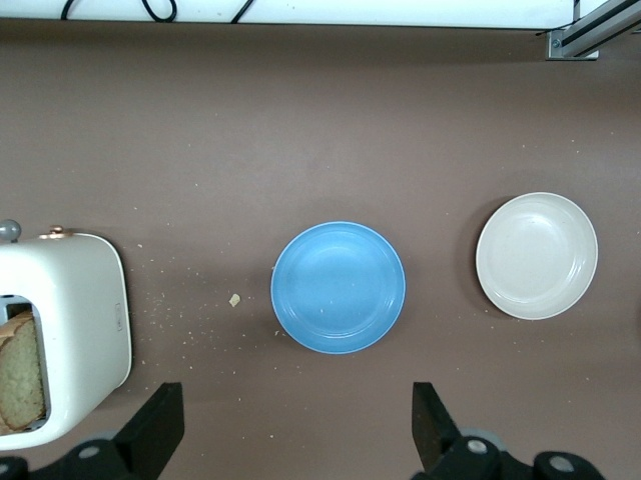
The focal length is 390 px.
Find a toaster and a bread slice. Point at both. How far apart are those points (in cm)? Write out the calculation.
Toaster: at (71, 329), depth ~ 42.4 cm
Bread slice: at (21, 370), depth ~ 38.8 cm
Difference in the image plane ~ 4.3 cm
Depth difference = 42.4 - 38.8 = 3.6 cm
Straight-line distance = sqrt(difference in the image plane**2 + depth difference**2) = sqrt(4.3**2 + 3.6**2) = 5.6 cm
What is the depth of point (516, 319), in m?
0.625
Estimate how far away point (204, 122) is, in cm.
56.1
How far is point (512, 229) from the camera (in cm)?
60.4
